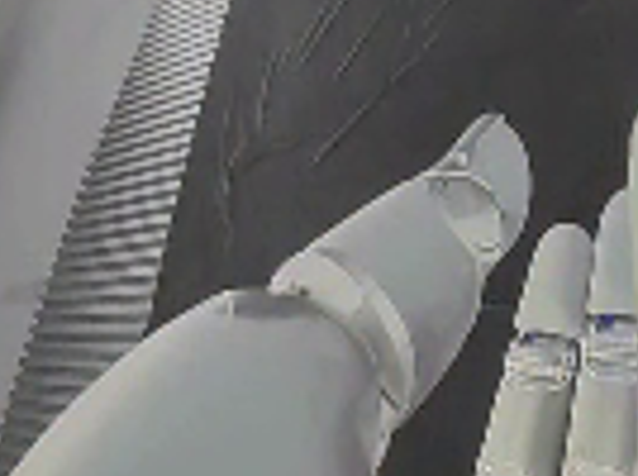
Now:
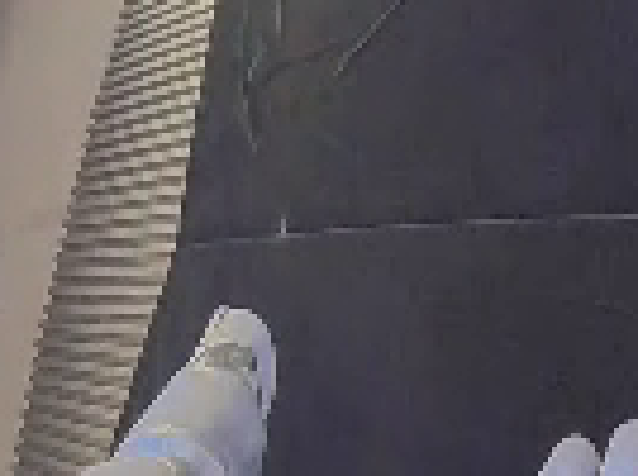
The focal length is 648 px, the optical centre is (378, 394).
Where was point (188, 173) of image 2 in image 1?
[164, 253]
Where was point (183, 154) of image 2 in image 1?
[160, 236]
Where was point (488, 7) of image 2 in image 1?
[459, 106]
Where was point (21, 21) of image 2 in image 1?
[16, 104]
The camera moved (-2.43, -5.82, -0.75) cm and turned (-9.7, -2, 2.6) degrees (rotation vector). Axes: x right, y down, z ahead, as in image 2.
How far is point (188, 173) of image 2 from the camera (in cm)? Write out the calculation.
Match in image 1: (164, 253)
Lens distortion: too large to triangulate
Estimated depth: about 116.4 cm
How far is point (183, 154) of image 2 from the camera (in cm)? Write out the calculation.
Match in image 1: (160, 236)
Lens distortion: too large to triangulate
Estimated depth: about 117.9 cm
